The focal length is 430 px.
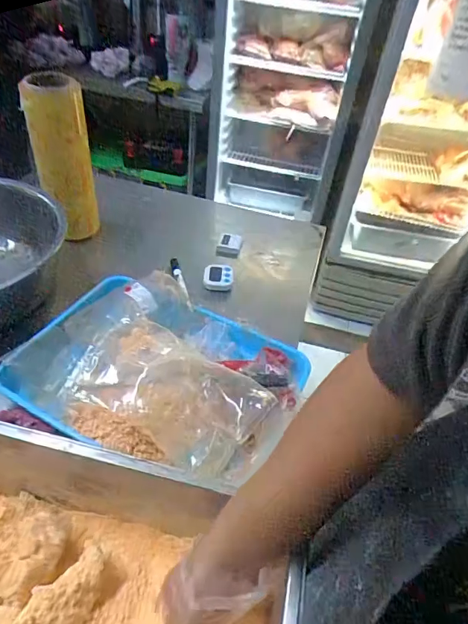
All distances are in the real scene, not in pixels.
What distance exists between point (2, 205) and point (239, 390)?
647mm

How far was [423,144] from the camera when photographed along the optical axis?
175.4cm

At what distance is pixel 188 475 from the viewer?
1.486 feet

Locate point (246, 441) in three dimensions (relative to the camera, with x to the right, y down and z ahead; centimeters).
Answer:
(1.7, 18.3, 60.9)

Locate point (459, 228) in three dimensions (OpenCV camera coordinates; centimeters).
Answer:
(102.2, -38.0, 194.7)

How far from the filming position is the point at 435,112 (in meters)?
1.643

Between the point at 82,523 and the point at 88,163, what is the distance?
0.718m

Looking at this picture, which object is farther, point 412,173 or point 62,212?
point 412,173

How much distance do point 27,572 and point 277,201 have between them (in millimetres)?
2059

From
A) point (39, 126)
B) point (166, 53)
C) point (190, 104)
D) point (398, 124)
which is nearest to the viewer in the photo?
point (39, 126)

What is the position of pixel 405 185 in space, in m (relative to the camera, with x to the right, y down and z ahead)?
(0.741, -0.548, 1.853)

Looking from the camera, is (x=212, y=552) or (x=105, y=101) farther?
(x=105, y=101)

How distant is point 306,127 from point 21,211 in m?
1.522

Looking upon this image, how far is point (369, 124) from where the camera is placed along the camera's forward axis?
1829 millimetres

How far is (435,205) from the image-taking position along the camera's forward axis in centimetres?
190.8

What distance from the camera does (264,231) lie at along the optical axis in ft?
4.479

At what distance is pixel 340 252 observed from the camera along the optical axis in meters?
2.202

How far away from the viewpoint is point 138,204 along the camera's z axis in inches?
44.21

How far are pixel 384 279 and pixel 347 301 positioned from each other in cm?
20.2

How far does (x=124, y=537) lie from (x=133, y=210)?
2.665 ft

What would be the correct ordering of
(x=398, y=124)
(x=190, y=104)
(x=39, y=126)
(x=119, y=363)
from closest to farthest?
(x=119, y=363), (x=39, y=126), (x=398, y=124), (x=190, y=104)

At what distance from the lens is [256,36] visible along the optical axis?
6.769 feet

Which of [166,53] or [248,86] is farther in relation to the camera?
[166,53]
